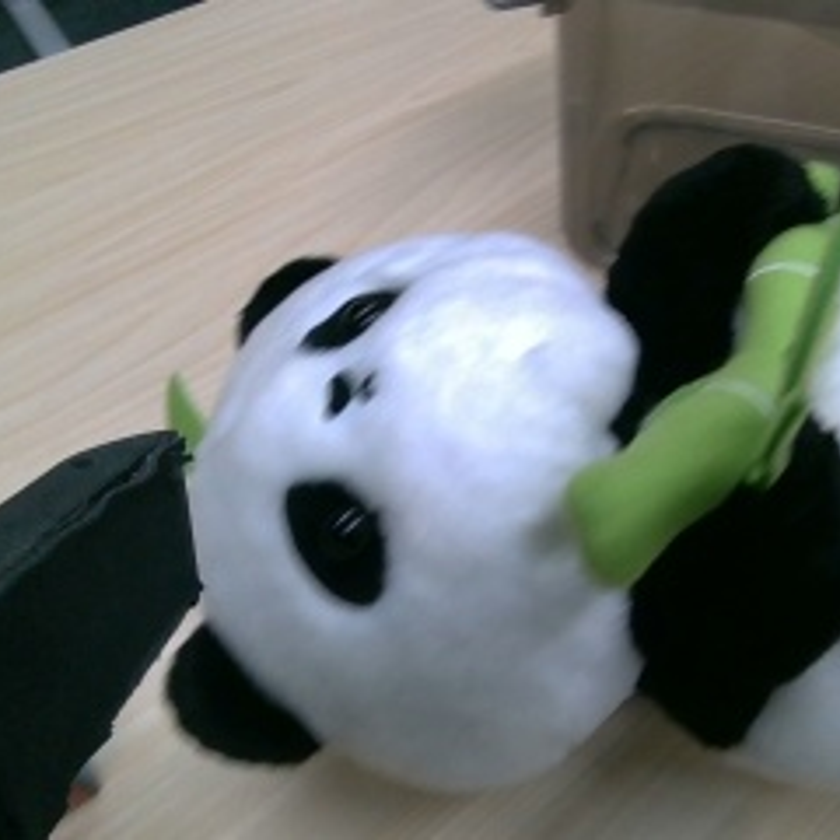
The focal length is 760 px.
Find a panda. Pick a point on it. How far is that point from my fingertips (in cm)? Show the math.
Where the fingertips would meet: pixel (561, 470), depth: about 11.4 cm
Panda: pixel (411, 638), depth: about 14.3 cm
Forward = object depth - fingertip depth = 14.3 - 11.4 = 2.9 cm
Right of the fingertips: about -2.6 cm
Down from the fingertips: about 3.4 cm
Total distance = sqrt(forward^2 + right^2 + down^2) = sqrt(2.9^2 + (-2.6)^2 + 3.4^2) = 5.2 cm
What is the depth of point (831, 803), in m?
0.202
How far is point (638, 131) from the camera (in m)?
0.257
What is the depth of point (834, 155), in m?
0.238
